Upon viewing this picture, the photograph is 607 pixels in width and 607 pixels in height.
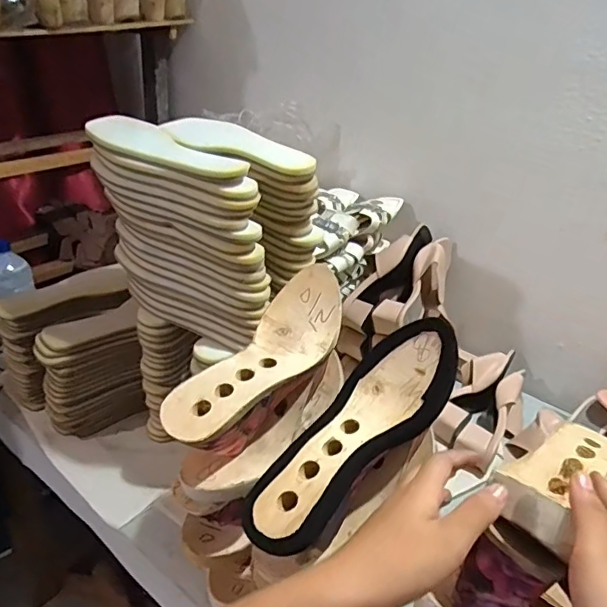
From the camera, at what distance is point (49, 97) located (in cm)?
122.4

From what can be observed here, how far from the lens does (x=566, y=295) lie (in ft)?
2.886

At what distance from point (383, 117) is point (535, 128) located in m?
0.294

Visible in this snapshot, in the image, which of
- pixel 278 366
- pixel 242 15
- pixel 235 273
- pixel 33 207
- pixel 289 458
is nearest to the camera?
pixel 289 458

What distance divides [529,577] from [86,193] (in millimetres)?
1352

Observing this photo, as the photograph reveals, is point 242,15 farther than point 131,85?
No

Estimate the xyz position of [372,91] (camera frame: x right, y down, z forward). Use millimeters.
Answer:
(134, -411, 993)

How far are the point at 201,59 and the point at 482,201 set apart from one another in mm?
717

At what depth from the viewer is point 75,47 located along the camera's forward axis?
1158mm

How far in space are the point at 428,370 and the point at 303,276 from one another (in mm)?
175

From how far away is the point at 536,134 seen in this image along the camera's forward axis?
814mm

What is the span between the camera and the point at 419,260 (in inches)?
35.32

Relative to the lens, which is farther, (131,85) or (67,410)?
(131,85)

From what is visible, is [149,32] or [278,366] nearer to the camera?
[278,366]

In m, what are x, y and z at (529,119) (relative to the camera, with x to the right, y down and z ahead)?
(0.363, -0.296, 0.823)

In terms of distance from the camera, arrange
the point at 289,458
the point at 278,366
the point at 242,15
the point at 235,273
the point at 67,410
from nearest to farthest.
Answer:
the point at 289,458
the point at 278,366
the point at 235,273
the point at 67,410
the point at 242,15

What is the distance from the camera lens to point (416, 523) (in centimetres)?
28.5

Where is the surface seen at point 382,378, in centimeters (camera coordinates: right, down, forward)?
(7.2, 6.8, 46.4)

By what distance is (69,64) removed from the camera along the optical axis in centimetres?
118.5

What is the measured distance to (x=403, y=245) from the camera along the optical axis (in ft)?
2.938

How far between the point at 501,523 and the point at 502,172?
683 mm

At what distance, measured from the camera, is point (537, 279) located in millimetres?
894

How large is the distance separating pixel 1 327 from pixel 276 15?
809 mm
